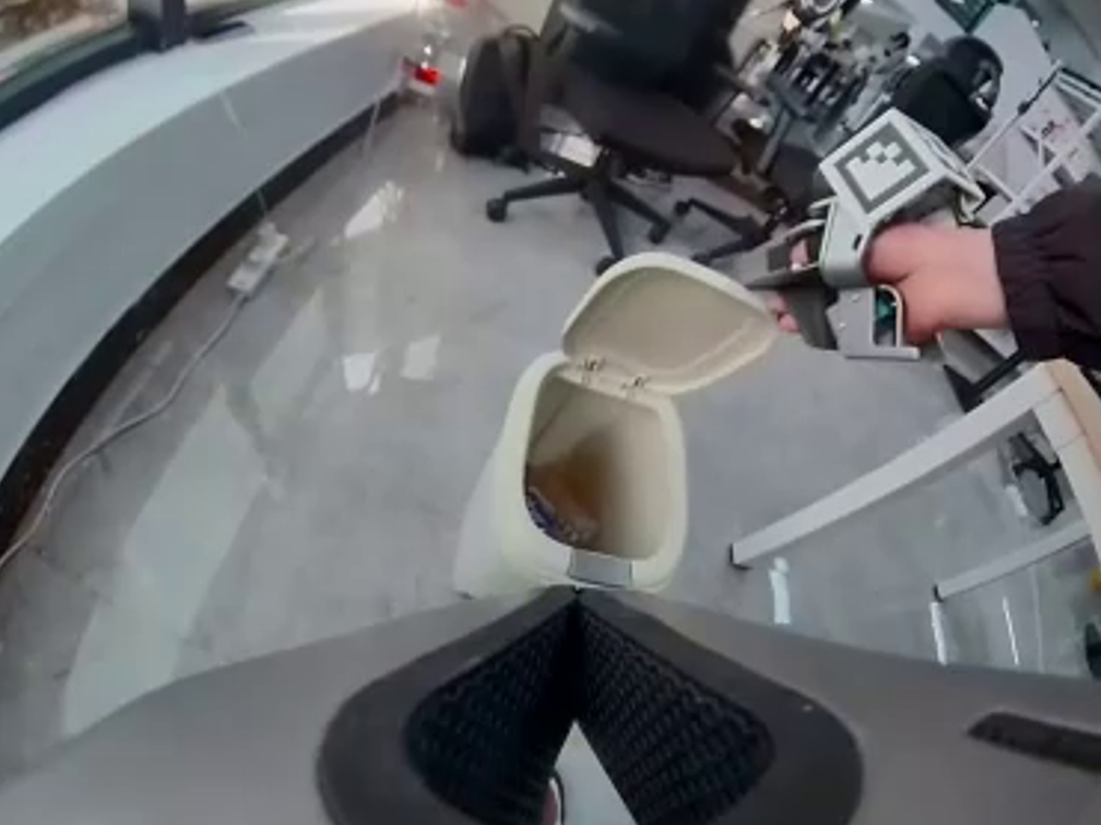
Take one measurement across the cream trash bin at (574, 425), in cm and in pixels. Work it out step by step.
True size ≈ 22.0 cm
Opposite edges: (511, 399), (685, 474)
Size in pixels = √((685 - 511)² + (474 - 399)²) = 189 px
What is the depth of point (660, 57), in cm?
122.6
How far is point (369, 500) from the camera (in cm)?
72.0
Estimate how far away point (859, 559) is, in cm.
108.1
